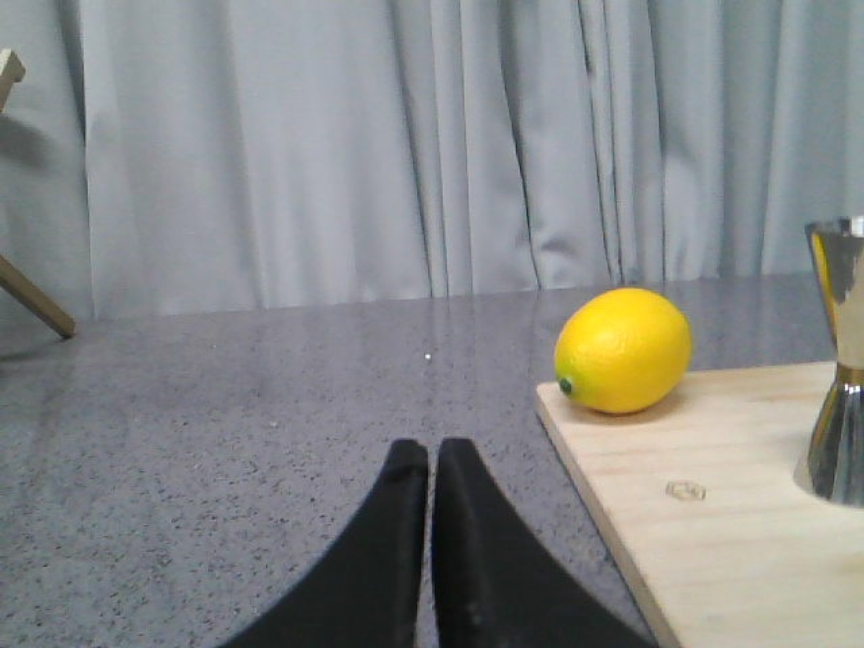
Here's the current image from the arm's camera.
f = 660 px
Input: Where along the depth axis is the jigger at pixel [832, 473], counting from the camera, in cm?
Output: Approximately 29.2 centimeters.
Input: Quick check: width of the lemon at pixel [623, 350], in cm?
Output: Approximately 8.1 centimeters.
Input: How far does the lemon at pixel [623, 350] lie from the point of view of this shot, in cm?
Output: Approximately 35.8 centimeters.
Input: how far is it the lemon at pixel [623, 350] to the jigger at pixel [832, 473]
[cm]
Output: Approximately 10.9 centimeters.
